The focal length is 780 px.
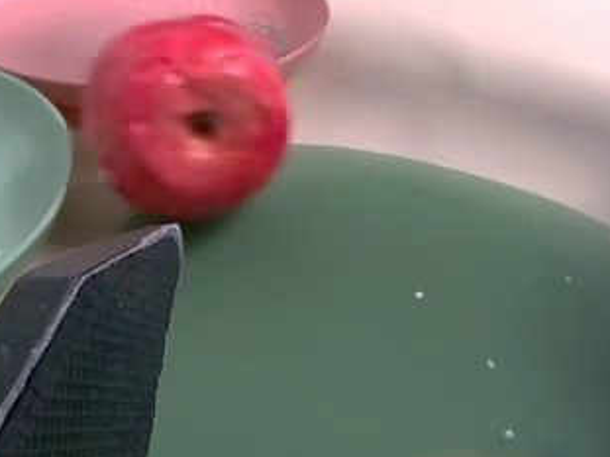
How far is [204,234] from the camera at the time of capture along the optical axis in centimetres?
29.4

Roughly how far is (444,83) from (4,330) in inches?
14.24

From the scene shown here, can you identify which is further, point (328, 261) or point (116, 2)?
point (116, 2)

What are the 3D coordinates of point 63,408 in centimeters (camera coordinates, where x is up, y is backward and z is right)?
(-1.6, -7.1, -2.1)

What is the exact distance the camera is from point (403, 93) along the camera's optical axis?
15.60 inches

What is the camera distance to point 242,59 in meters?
0.265

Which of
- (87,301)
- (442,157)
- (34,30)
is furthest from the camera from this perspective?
(34,30)

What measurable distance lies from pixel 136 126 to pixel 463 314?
0.419ft

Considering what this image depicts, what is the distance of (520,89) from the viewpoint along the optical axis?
0.407m

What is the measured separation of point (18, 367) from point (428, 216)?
0.250 metres

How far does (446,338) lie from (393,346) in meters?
0.018

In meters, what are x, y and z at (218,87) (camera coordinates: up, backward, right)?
(0.048, -0.263, -0.029)

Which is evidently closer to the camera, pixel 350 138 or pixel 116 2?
pixel 350 138

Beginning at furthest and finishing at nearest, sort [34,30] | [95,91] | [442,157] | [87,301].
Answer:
[34,30], [442,157], [95,91], [87,301]

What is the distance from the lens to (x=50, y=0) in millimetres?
446

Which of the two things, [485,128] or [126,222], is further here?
[485,128]

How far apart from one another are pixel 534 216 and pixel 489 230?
0.076 feet

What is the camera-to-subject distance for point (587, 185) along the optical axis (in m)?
0.335

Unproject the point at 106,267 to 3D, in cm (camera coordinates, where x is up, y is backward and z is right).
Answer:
(-0.4, -8.2, -2.0)

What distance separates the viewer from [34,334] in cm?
7.1

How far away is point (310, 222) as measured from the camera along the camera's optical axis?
301mm

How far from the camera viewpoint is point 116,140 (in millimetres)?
265
